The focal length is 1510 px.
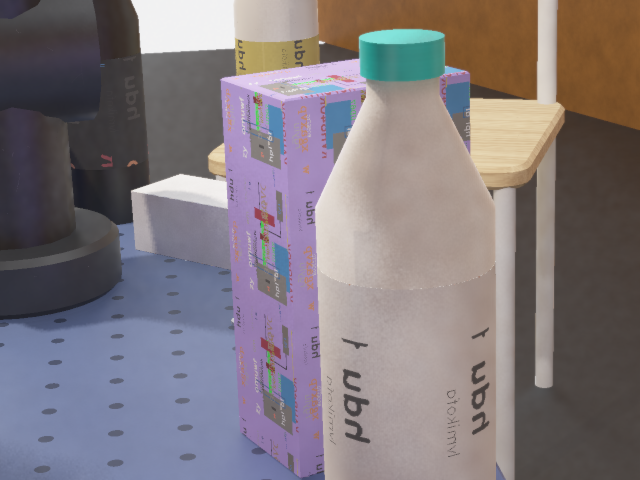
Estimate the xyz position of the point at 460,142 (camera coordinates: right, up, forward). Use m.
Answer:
(0.050, 0.034, 0.534)

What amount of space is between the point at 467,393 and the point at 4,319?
40.0cm

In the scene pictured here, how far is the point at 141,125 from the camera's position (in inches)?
40.93

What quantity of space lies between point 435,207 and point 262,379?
0.183 m

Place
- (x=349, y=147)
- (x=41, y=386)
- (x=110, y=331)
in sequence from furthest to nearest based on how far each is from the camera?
1. (x=110, y=331)
2. (x=41, y=386)
3. (x=349, y=147)

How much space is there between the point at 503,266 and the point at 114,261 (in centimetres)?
111.9

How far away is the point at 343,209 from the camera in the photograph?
0.527m

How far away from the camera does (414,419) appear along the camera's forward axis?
53.7 cm

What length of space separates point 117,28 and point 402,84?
520 mm

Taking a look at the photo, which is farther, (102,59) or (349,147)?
(102,59)

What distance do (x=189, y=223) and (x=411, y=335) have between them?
439 mm

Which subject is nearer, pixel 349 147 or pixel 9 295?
pixel 349 147

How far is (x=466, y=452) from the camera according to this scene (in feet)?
1.796

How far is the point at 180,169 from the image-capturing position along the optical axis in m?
3.820

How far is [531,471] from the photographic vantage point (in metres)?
2.124

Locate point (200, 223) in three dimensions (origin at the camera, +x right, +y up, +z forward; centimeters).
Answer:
(-7.5, 1.0, 94.4)

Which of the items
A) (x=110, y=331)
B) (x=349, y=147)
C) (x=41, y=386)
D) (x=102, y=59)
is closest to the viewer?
(x=349, y=147)

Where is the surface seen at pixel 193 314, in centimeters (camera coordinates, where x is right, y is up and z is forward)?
(-7.2, -4.3, 86.4)

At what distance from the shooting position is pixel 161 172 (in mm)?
3798

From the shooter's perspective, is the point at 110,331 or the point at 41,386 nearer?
the point at 41,386

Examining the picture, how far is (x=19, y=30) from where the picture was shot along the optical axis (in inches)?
32.93

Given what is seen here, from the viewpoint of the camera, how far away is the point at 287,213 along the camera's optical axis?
62.3 centimetres

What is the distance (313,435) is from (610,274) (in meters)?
2.338
